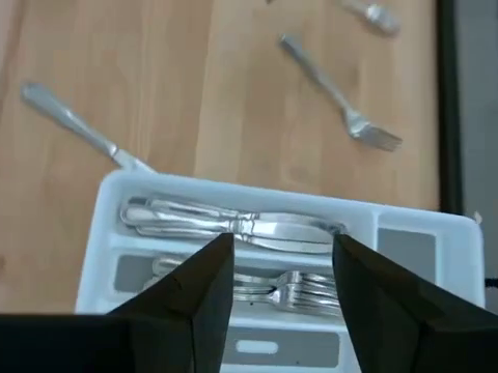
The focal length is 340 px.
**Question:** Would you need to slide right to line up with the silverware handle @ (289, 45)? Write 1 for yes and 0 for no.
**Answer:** 1

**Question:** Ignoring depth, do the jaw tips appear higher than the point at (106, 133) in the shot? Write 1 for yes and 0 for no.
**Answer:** 0

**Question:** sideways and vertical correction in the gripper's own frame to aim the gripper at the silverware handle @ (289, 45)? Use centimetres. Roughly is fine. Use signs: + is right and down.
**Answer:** 3, -8

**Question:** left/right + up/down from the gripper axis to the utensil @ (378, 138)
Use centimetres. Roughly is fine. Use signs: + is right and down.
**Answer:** 14, 3

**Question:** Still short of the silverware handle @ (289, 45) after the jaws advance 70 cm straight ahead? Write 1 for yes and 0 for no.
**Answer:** 0

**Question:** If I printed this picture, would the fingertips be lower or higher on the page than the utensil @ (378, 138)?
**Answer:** lower

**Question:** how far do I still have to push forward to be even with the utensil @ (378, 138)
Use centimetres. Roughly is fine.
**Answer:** 30

